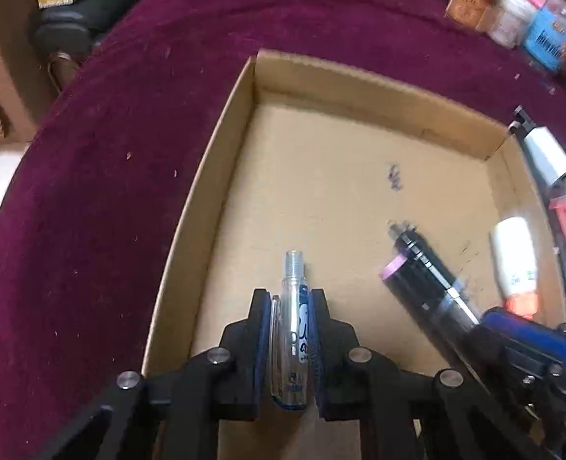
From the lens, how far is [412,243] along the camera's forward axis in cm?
14.0

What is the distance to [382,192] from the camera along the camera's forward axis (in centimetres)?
17.1

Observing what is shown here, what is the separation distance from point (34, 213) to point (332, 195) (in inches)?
6.98

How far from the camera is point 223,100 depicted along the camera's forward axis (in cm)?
18.9

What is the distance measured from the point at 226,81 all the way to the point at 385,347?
0.660 feet

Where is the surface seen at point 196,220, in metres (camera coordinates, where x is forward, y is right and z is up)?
(0.122, -0.036, 0.004)

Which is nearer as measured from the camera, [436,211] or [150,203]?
[150,203]

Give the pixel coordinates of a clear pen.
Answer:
(291,327)

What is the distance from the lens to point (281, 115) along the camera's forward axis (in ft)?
0.615

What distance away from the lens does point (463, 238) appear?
16.5 centimetres

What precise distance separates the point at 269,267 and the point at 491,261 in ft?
0.468

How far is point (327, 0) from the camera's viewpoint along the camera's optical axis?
0.981 feet

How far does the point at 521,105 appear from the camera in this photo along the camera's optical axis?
272mm

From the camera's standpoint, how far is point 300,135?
0.182 metres

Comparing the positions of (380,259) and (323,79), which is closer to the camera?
(380,259)

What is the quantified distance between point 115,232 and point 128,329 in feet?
0.166

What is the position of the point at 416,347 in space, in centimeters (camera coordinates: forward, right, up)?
(13.1, 6.6, -5.9)

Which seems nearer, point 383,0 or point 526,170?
point 526,170
